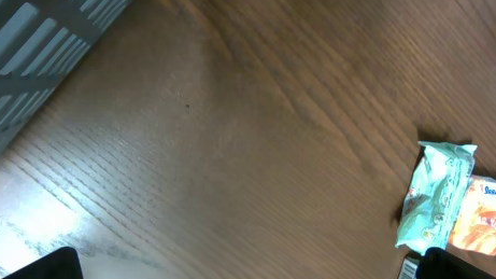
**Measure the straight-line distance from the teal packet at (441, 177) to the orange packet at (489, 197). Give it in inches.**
About 2.6 in.

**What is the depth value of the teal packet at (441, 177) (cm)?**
About 33.0 cm.

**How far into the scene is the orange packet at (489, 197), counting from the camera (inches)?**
About 13.7 in.

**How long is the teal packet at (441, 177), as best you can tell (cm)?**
About 10.9 cm.

